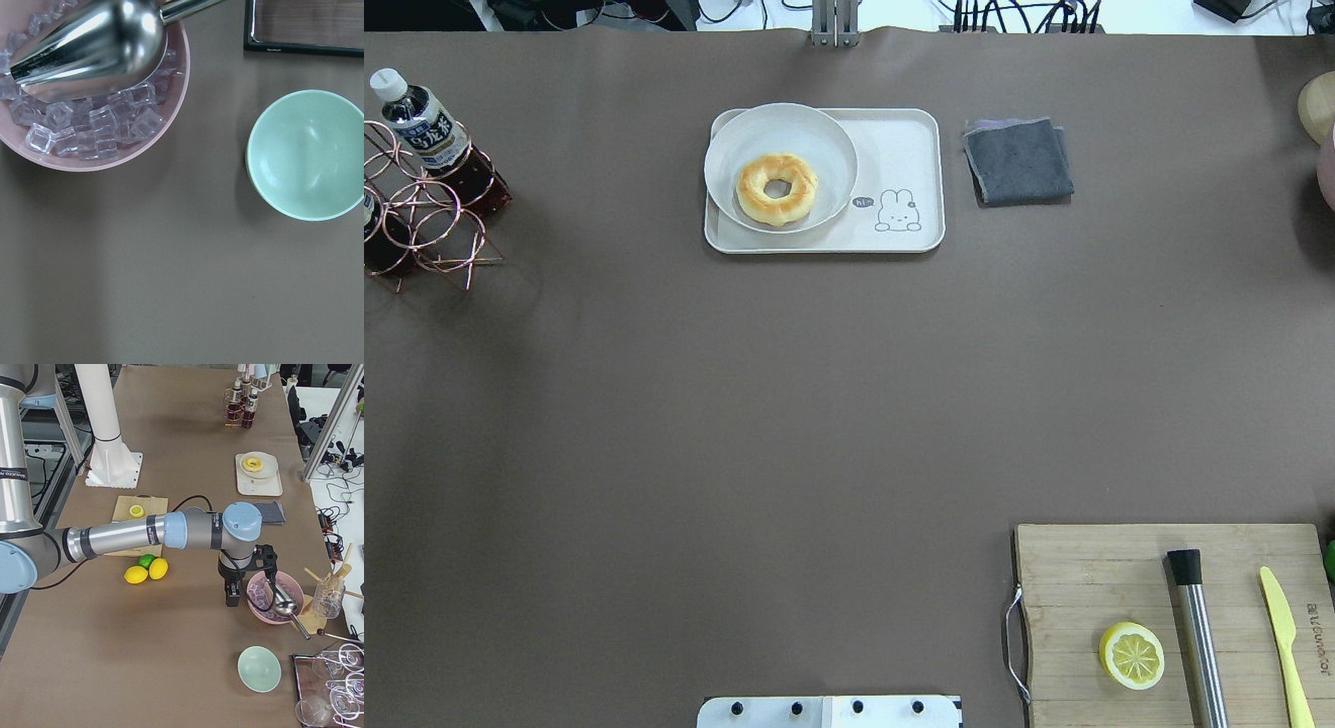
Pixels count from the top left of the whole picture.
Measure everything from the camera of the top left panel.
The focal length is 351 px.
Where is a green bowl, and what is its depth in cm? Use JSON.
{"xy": [312, 156], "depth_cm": 40.4}
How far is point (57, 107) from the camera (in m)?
0.348
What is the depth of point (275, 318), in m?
0.406
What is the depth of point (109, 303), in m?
0.403
